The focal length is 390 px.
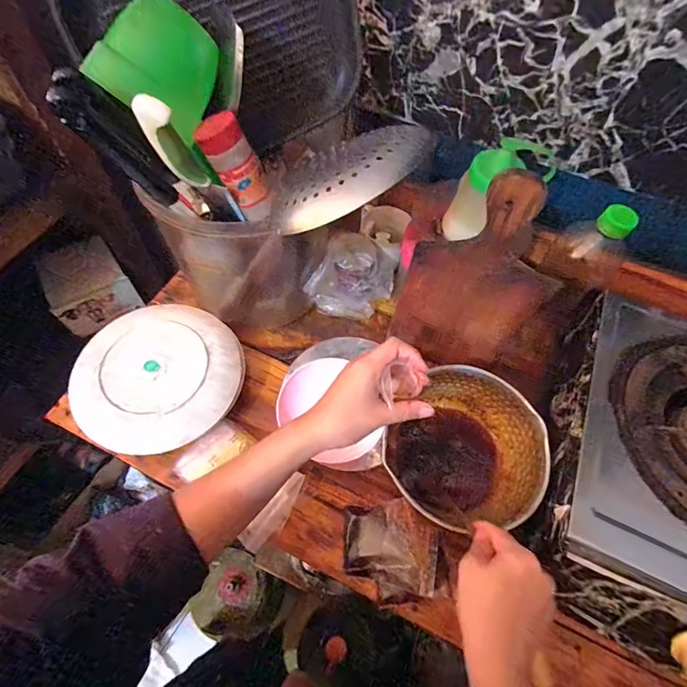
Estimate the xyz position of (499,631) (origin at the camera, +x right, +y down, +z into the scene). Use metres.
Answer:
(0.120, 0.222, 0.300)

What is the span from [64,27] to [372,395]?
41.3 cm

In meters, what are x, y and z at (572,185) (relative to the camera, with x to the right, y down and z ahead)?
(0.319, -0.220, 0.542)

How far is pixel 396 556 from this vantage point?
0.430 m

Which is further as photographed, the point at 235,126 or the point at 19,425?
the point at 19,425

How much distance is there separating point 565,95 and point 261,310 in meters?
0.459

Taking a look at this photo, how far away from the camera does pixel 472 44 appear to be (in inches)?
17.73

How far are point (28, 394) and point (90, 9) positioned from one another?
3.130 feet

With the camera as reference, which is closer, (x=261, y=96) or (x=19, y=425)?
(x=261, y=96)

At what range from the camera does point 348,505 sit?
0.469 meters

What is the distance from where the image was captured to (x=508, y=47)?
44.1cm

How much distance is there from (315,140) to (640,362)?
1.542ft

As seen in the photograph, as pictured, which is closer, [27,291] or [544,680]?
[544,680]

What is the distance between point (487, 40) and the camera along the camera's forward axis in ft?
1.450

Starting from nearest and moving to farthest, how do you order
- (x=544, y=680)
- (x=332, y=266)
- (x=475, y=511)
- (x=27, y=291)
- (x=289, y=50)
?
(x=544, y=680), (x=289, y=50), (x=475, y=511), (x=332, y=266), (x=27, y=291)

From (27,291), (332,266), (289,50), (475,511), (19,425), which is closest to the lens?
(289,50)

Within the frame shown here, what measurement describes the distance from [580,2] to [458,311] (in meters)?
0.329

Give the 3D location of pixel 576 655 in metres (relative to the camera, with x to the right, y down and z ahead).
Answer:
(0.247, 0.331, 0.414)

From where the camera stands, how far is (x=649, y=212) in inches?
20.61

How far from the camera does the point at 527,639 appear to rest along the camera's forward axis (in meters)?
0.303

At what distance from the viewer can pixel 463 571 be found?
0.330 m

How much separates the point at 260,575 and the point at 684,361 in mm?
1017

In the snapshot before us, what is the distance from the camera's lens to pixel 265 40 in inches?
15.94
